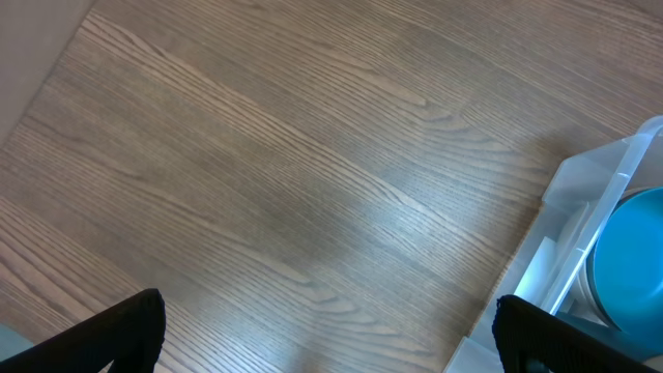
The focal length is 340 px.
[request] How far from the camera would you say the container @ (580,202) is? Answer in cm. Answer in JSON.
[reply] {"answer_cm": 37.7}
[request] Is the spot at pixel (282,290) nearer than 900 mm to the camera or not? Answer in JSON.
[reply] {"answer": true}
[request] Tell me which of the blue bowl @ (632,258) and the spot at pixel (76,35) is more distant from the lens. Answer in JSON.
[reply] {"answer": "spot at pixel (76,35)"}
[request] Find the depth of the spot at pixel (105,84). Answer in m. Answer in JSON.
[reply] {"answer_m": 0.459}
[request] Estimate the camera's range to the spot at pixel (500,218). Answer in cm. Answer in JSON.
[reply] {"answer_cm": 44.2}
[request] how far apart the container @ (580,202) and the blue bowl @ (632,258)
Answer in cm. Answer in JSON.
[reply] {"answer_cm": 11.0}
